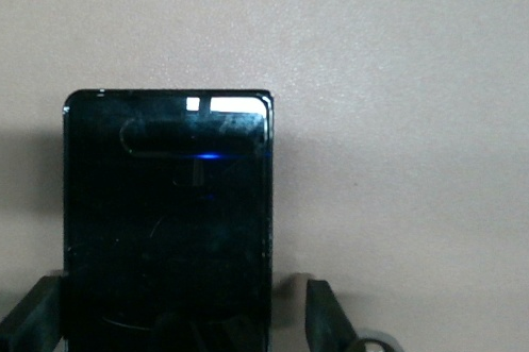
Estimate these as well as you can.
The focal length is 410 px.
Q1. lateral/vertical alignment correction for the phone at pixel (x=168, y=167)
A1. Just 5 millimetres left and 53 millimetres up.

